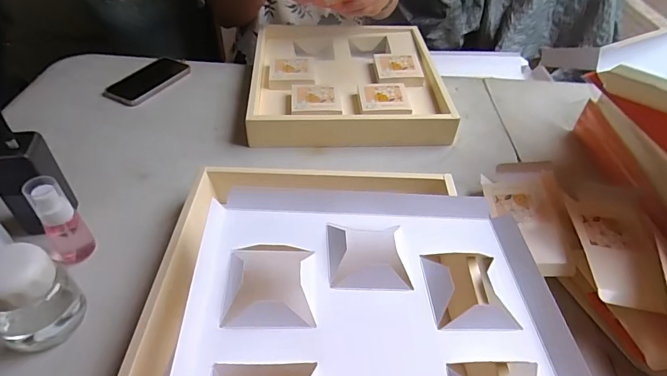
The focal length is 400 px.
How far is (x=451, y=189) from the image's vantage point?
1.764 ft

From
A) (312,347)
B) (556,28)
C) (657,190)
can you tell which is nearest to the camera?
(312,347)

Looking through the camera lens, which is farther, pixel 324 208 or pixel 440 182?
pixel 440 182

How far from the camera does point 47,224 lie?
1.493 ft

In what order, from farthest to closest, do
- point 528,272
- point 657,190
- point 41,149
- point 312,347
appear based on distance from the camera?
point 657,190 → point 41,149 → point 528,272 → point 312,347

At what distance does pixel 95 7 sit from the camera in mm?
1869

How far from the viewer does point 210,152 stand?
67.3cm

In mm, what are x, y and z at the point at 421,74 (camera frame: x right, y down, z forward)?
(170, -221, 783)

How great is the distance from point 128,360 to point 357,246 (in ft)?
0.774

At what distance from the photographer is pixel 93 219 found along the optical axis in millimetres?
539

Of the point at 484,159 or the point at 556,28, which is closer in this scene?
the point at 484,159

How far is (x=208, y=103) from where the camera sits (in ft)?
2.500

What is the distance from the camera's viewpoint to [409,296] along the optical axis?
15.97 inches

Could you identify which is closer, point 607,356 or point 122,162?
point 607,356

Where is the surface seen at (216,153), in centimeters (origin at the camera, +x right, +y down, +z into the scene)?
(-19.6, -5.7, 67.1)

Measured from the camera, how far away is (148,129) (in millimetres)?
706

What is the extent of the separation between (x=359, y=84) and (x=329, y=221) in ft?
1.202

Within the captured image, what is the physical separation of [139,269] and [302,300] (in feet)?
0.841

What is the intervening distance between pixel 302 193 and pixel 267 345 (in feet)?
0.682

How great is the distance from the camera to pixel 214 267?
0.393 metres

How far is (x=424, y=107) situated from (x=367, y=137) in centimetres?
11.6

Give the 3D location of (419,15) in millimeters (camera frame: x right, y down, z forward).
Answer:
(351, -701, 1637)

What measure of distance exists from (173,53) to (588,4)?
1.966 meters
